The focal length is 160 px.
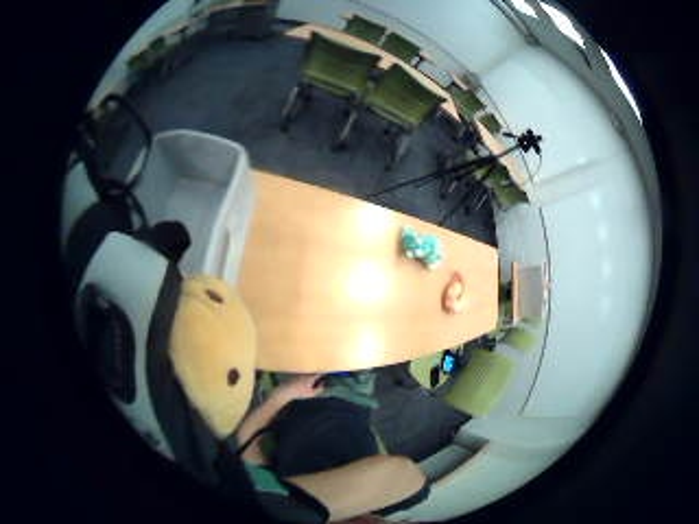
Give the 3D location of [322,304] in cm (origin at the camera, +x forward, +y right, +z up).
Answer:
(38.3, -7.9, -12.6)

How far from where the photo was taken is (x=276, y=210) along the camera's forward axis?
36.9 centimetres

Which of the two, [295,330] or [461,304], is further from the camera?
[461,304]

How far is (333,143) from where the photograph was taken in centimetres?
127.2

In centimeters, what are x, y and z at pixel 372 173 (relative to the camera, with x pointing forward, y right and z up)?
(137.4, 15.6, 70.0)

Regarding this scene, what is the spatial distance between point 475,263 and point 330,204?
70.5cm

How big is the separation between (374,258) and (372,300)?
115 mm

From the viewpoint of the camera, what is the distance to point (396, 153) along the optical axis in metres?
1.392

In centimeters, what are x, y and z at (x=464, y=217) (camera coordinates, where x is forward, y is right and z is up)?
(185.6, 140.9, 45.3)

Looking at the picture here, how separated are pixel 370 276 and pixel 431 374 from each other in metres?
1.051

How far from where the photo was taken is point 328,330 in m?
0.380

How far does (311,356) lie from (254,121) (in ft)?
5.609

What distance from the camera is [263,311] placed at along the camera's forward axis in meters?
0.326

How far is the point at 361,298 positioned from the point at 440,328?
350mm

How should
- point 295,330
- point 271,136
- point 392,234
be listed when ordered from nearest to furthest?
point 295,330
point 392,234
point 271,136

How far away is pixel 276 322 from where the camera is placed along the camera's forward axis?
1.098ft

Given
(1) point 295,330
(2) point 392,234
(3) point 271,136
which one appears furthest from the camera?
(3) point 271,136

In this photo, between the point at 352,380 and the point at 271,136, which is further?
the point at 271,136

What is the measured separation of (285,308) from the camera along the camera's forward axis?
0.347 metres

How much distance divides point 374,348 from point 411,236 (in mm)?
335

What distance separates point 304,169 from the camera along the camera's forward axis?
1138 millimetres

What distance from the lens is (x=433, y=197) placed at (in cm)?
165.2

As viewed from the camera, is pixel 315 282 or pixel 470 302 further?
pixel 470 302
